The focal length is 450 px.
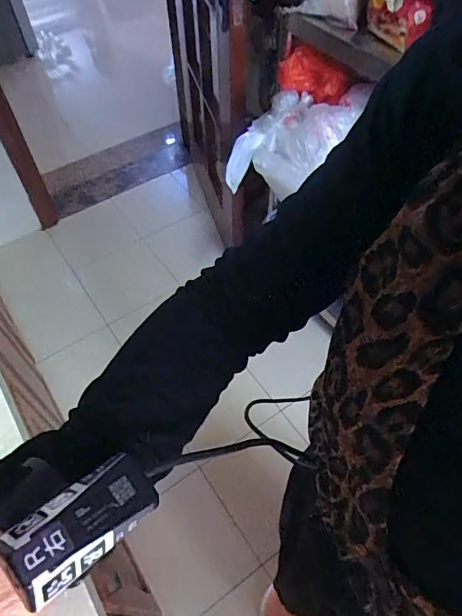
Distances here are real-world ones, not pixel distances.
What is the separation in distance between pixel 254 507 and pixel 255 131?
0.962 meters

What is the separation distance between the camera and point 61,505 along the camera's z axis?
201 millimetres

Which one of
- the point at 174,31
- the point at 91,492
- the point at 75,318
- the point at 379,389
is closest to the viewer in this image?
the point at 91,492

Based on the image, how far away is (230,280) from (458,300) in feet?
0.549

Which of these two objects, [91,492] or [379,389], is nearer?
[91,492]

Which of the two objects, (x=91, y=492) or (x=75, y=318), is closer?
(x=91, y=492)

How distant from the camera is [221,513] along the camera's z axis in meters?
1.187

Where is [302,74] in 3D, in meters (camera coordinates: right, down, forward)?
(0.161, -0.524, 1.011)

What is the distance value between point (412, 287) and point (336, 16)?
0.928 metres

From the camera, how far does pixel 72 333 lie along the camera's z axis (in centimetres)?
211.3

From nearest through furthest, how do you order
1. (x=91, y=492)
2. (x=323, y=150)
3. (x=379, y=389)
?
(x=91, y=492) → (x=379, y=389) → (x=323, y=150)

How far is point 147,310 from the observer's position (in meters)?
1.850

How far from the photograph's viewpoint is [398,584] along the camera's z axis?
9.37 inches

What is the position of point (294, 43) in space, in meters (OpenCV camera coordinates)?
(0.140, -0.585, 1.000)

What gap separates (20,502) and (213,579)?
109.5 centimetres

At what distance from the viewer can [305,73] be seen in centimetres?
101.0

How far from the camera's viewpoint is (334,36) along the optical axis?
966mm

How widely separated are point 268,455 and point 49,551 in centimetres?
110.2

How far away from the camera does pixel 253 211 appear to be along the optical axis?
1603 mm

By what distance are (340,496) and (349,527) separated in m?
0.019

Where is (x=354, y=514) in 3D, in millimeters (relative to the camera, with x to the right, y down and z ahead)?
(74, 124, 271)

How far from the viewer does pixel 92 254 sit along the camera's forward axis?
5.880 ft

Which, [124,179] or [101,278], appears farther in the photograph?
[124,179]
